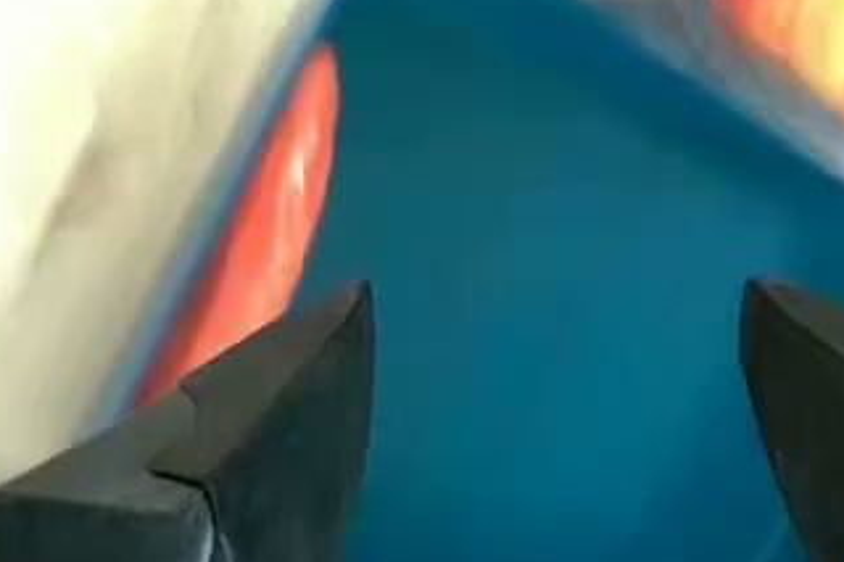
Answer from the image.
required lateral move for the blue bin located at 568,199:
right
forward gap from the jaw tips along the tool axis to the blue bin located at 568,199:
6 in
